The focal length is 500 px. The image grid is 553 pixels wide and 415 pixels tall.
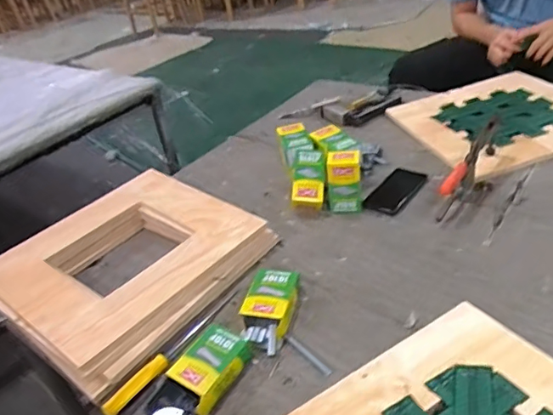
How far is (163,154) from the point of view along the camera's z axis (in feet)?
6.216

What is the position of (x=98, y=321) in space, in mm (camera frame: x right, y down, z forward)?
(-285, 184, 793)

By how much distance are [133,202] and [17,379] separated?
0.807 meters

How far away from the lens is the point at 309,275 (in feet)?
2.939

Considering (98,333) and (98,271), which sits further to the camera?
(98,271)

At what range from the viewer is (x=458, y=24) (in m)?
1.611

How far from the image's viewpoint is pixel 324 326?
2.629 ft

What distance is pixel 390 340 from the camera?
0.761m

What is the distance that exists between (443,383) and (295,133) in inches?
26.44

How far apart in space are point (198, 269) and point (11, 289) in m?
0.376

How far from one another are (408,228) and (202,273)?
0.407 metres

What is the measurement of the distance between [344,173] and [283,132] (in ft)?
0.773

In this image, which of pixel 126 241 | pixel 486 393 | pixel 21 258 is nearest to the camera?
pixel 486 393

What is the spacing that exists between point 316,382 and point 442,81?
3.730 ft

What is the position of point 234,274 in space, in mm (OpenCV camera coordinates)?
(-78, 122, 912)

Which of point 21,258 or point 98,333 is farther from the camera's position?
point 21,258

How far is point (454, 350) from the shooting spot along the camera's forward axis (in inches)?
27.75

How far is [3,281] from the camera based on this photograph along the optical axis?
955 millimetres

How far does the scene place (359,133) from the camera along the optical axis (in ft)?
4.277

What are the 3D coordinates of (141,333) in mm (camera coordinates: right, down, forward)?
(-215, 201, 788)

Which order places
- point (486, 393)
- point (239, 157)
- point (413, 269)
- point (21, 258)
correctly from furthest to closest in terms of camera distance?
point (239, 157)
point (21, 258)
point (413, 269)
point (486, 393)

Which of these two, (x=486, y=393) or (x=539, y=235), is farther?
(x=539, y=235)

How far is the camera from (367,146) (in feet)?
3.959
